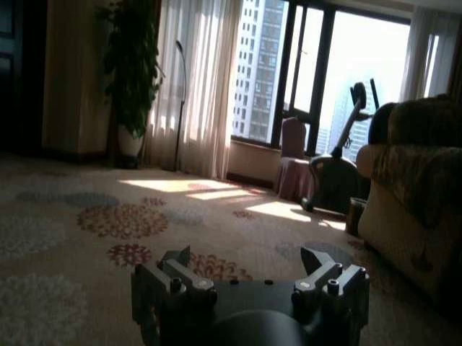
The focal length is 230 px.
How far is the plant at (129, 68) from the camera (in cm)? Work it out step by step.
Physical span ≈ 64.6 cm
Edge pixels: (105, 70), (159, 66)
Span in pixels = √((159 − 105)² + (70 − 66)²) = 54 px
Distance from the camera = focal length × physical span ÷ span in pixels = 230 × 64.6 ÷ 54 = 275.1 cm
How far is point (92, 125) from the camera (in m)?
3.004
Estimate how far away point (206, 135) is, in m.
3.575
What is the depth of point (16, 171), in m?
2.095
